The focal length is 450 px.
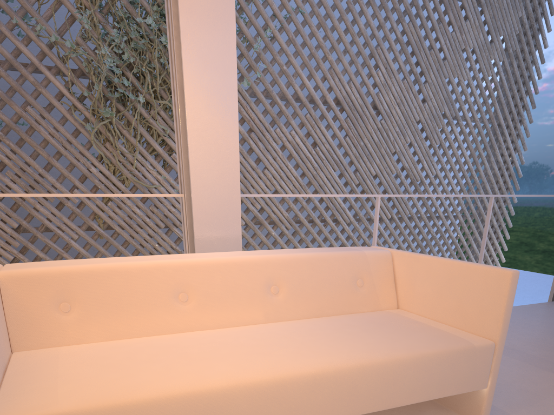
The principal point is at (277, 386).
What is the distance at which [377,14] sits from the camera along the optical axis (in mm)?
2984

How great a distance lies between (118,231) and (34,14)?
1.03 metres

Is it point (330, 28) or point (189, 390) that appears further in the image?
point (330, 28)

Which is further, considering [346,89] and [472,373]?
[346,89]

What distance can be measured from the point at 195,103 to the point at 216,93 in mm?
65

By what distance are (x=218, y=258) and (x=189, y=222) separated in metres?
0.44

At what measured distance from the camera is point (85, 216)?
255 centimetres

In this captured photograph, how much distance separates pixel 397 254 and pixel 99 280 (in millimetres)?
748

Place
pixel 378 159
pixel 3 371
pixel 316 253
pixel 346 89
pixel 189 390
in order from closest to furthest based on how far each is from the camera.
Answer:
pixel 189 390 → pixel 3 371 → pixel 316 253 → pixel 346 89 → pixel 378 159

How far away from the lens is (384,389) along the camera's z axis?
853 mm

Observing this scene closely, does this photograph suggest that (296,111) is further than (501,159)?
No

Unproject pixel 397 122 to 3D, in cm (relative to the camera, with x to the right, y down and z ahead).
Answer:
(91, -199, 335)

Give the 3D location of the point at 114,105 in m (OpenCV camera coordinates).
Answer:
(-0.87, -1.51, 2.39)

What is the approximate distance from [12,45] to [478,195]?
3.52 meters

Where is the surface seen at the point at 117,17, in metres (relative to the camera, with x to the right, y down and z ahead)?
(-0.83, -1.92, 2.31)

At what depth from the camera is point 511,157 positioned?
4.15 metres

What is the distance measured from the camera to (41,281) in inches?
34.8

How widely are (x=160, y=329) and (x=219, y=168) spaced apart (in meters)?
0.60

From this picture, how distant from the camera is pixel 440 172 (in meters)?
3.72

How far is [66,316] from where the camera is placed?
0.91 m

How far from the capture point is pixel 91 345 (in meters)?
0.89

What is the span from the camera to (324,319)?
106cm

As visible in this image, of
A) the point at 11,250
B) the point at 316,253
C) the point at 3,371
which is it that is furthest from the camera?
the point at 11,250
